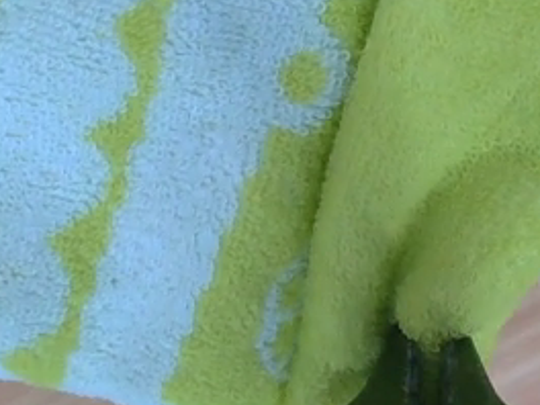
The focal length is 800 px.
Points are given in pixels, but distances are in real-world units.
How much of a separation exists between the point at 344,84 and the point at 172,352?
2.25 inches

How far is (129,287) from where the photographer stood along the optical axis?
144mm

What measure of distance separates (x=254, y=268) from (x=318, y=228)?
0.046 ft

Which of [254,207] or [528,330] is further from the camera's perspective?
[528,330]

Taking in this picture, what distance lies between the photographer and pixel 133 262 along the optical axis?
5.58 inches

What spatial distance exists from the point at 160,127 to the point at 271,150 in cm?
1.7

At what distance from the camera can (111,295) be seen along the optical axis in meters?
0.144

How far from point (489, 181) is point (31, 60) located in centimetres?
7.2

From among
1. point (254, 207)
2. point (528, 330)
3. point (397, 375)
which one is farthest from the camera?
point (528, 330)

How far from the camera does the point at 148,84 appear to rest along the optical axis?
130 millimetres

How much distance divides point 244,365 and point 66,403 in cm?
5.4

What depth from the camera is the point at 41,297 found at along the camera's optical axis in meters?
0.145

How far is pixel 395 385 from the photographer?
10.8 centimetres

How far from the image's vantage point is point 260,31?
12.4cm

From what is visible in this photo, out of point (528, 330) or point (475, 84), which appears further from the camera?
point (528, 330)

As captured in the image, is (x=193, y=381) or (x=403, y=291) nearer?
(x=403, y=291)

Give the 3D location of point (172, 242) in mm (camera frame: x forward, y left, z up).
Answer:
(139, 16, -7)

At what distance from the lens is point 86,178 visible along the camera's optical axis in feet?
0.450

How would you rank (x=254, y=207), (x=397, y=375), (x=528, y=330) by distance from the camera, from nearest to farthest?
(x=397, y=375) < (x=254, y=207) < (x=528, y=330)

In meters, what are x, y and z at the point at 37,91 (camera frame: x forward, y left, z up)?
(0.132, 0.035, 0.017)

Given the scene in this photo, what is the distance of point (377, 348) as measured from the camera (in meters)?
0.132

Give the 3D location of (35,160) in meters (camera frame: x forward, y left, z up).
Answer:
(0.137, 0.036, 0.006)
